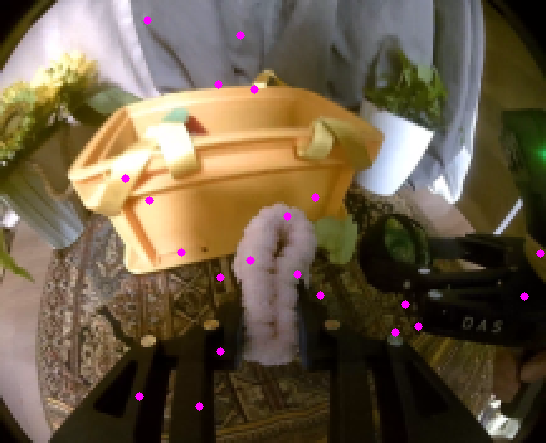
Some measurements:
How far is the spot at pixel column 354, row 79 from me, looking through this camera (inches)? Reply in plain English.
I'd say 12.8 in.
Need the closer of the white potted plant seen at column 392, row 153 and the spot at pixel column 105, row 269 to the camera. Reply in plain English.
The spot at pixel column 105, row 269 is closest.
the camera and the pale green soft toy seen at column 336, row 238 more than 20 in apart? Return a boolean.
false
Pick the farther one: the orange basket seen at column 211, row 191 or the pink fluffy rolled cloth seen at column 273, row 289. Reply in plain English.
The orange basket is farther.
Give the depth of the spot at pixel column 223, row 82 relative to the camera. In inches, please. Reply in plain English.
The camera is 10.7 in from the spot at pixel column 223, row 82.
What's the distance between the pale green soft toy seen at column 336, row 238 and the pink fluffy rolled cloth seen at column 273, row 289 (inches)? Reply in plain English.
That's roughly 5.7 in.
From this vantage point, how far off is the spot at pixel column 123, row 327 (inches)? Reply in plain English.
6.5 in or so.
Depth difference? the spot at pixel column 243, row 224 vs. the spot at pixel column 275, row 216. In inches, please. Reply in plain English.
Depth difference is 4.2 in.
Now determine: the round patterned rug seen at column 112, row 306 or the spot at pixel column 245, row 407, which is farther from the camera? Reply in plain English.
The round patterned rug seen at column 112, row 306.
